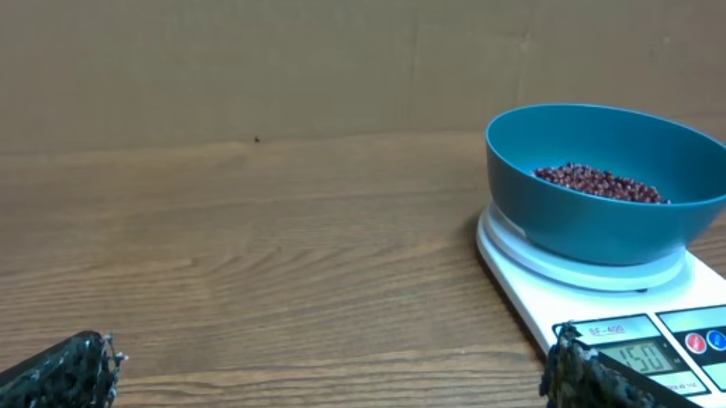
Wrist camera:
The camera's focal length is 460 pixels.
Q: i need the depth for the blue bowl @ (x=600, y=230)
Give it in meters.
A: About 0.285 m
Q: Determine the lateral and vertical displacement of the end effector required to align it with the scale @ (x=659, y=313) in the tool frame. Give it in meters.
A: Right: 0.214 m, down: 0.127 m
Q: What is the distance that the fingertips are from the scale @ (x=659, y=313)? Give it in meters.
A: About 0.298 m
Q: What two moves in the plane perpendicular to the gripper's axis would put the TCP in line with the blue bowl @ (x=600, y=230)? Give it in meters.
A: Right: 0.167 m, down: 0.072 m
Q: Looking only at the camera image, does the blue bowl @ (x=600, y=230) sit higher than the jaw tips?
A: Yes
